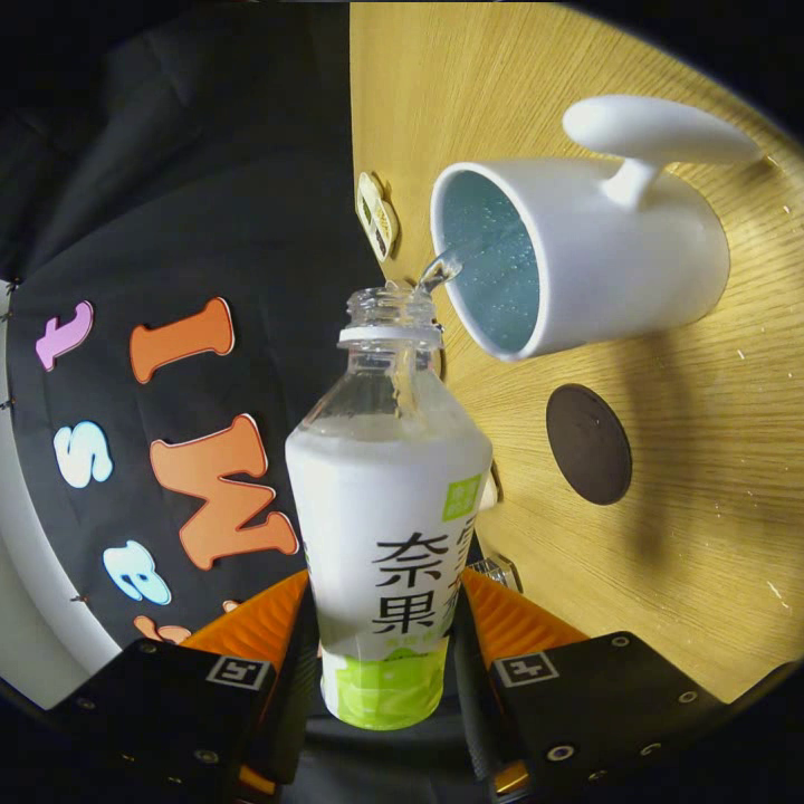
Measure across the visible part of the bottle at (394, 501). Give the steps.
Actual span ≈ 5.2 cm
Edge pixels: (298, 517), (488, 487)
Span in the image = √((488 - 298)² + (517 - 487)²) = 192 px
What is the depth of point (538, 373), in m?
0.27
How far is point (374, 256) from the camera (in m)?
0.77
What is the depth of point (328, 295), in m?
0.77
